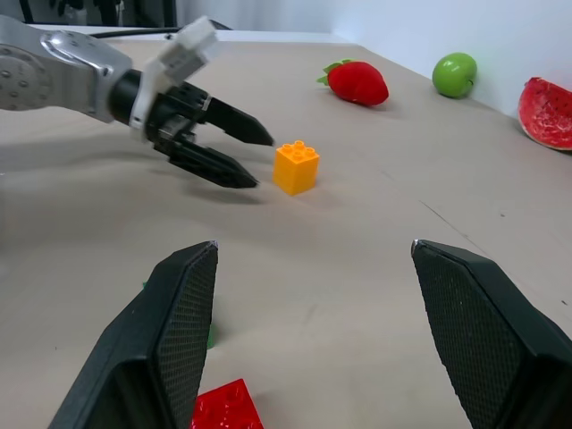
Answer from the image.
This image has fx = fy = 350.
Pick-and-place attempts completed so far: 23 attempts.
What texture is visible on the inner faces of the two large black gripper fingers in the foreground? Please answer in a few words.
Fine, closely spaced ridges.
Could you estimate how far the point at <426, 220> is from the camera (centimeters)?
35.5cm
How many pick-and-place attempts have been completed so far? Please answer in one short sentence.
A total of 23 attempts have been completed so far.
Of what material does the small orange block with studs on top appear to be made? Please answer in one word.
Plastic
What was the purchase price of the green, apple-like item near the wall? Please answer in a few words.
Cannot be determined from the photo.
